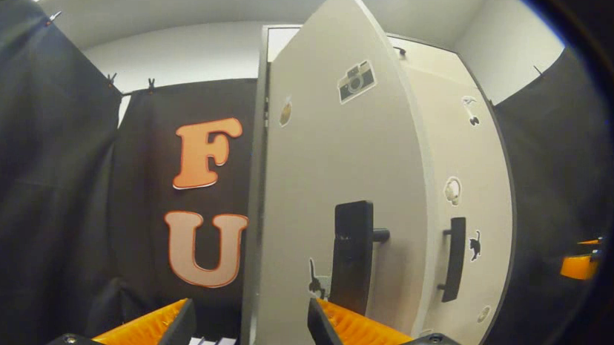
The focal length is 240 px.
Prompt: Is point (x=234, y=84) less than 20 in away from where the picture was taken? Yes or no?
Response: no

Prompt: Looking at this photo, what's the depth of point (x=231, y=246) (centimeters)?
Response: Point (x=231, y=246) sits about 75.7 cm away.

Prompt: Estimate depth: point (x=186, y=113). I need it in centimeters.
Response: Close to 88.8 cm.

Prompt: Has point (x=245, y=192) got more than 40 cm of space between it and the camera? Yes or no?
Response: yes

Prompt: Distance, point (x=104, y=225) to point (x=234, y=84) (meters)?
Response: Just about 0.857 m.

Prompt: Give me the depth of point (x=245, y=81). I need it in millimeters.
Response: 961 mm from the camera.

